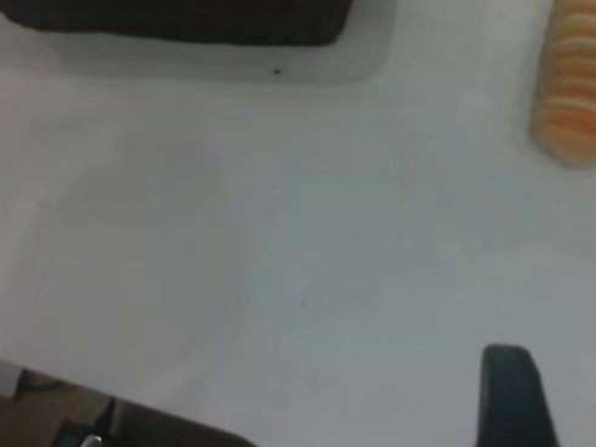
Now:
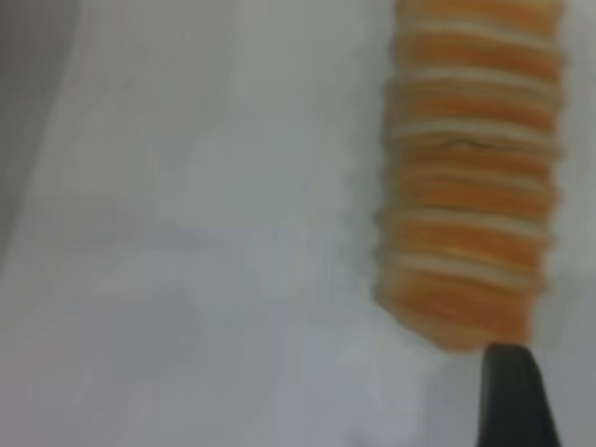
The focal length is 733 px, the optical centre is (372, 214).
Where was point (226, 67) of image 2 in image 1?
[454, 21]
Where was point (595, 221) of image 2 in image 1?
out of view
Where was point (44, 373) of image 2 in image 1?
[342, 156]
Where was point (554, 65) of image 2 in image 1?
out of view
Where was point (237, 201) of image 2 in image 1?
[454, 86]
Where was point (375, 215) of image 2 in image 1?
[531, 101]
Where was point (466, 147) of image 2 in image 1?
[591, 51]
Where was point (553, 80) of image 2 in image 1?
out of view
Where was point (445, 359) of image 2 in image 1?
[565, 176]
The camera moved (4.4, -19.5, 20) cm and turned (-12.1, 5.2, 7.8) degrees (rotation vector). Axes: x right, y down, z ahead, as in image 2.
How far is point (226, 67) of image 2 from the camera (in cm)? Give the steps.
In image 1: (454, 21)
Lens distortion: small
With the camera's turn undone = (454, 21) rotated by (12.1, -5.2, -7.8) degrees = (351, -161)
Shift in y = -161 - 67 = -228 px
Pixels from centre = -161 - 214 = -375 px
Depth = (focal length · move down - pixels from centre · move ahead) / shift = (733 · (-19.5) - (-375) · 20) / (-228) = (-14293.5 - (-7500)) / (-228) = -6793.5 / (-228) = 29.8 cm
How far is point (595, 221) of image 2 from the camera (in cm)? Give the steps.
In image 1: out of view, so can't triangulate
Depth by eye ≈ 28.4 cm
